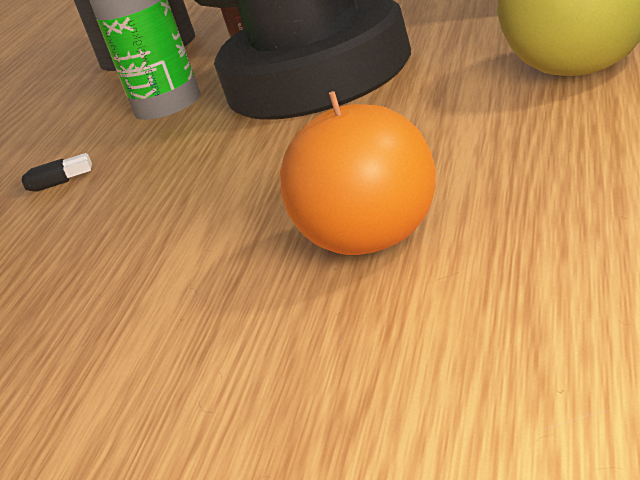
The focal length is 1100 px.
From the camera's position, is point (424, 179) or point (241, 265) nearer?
point (424, 179)

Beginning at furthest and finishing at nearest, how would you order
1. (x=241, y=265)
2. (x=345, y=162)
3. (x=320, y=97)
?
1. (x=320, y=97)
2. (x=241, y=265)
3. (x=345, y=162)

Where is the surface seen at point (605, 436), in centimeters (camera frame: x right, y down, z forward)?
(8.7, 6.0, 33.3)

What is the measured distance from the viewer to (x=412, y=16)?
0.755 metres

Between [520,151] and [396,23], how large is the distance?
0.544 feet

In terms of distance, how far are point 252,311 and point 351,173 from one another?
0.074m

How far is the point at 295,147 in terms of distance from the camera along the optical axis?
457 mm

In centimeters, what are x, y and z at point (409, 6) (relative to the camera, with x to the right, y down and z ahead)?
(6.4, -16.6, 77.8)

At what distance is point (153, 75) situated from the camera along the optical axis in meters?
0.706

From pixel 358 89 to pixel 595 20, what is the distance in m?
0.154

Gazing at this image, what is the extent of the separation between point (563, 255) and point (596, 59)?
163 mm

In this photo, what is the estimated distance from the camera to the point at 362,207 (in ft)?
1.448

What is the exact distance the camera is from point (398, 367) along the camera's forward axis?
0.396m

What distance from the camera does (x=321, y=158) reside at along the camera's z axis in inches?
17.47

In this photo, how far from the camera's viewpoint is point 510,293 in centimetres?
41.7

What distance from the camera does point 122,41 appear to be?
27.43 inches

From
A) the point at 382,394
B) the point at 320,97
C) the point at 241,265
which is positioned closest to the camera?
the point at 382,394

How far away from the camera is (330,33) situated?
25.57 inches

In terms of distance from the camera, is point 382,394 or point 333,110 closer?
point 382,394

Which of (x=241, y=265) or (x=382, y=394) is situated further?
(x=241, y=265)

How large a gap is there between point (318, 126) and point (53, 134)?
350 mm

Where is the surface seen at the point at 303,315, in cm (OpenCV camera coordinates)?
(-0.7, 3.1, 44.7)

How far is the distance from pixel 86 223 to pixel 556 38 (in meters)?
0.267
